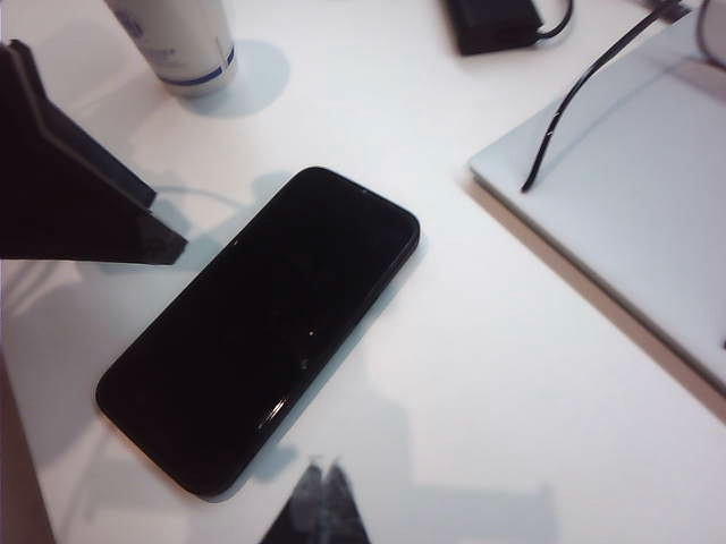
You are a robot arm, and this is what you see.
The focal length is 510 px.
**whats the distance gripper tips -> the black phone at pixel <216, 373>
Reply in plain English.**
The black phone at pixel <216, 373> sits 0.152 m from the gripper's fingertips.

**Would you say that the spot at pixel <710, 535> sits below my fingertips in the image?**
Yes.

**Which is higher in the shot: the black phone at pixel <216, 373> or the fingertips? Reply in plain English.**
In the shot, the black phone at pixel <216, 373> appears higher than the fingertips.

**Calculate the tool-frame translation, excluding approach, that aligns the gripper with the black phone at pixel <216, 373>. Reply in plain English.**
The sideways and vertical offset from the gripper's axis to the black phone at pixel <216, 373> is 0.063 m to the left and 0.081 m down.

